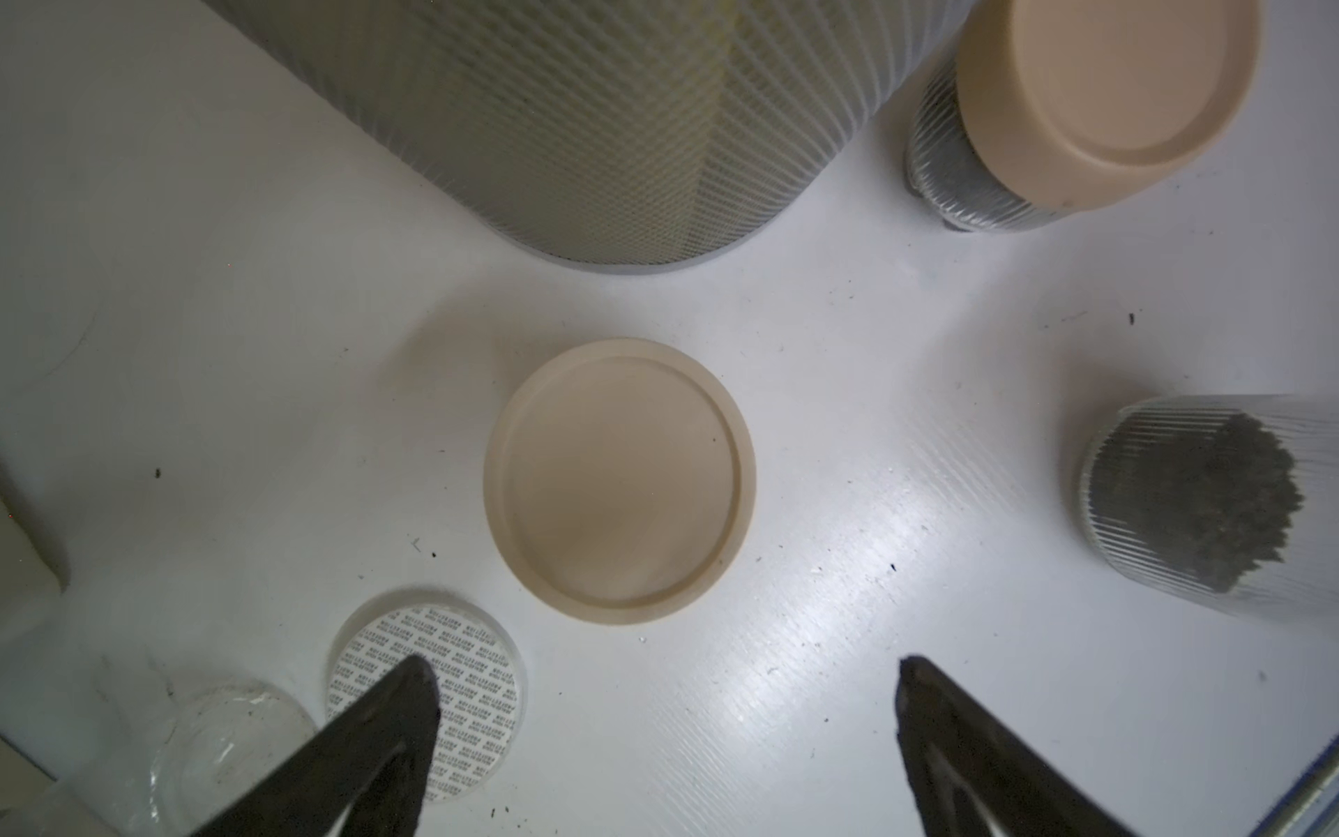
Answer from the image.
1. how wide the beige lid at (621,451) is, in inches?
About 3.0 in, judging by the image.
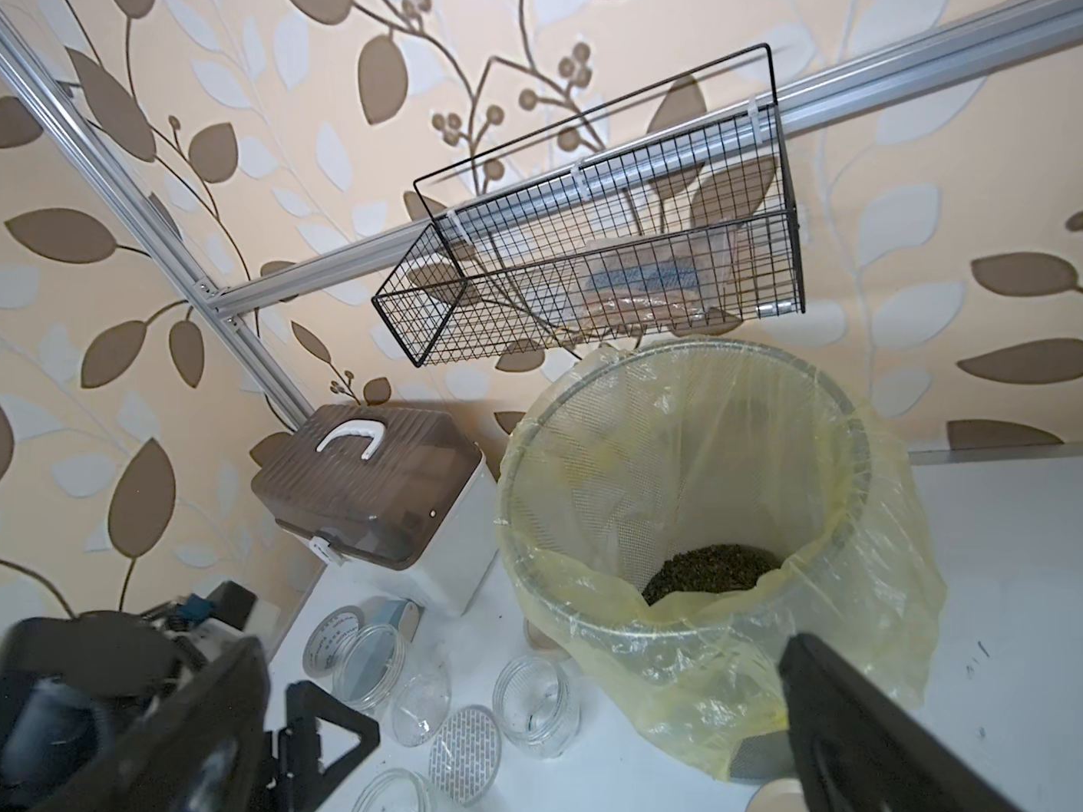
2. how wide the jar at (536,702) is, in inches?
About 3.5 in, judging by the image.
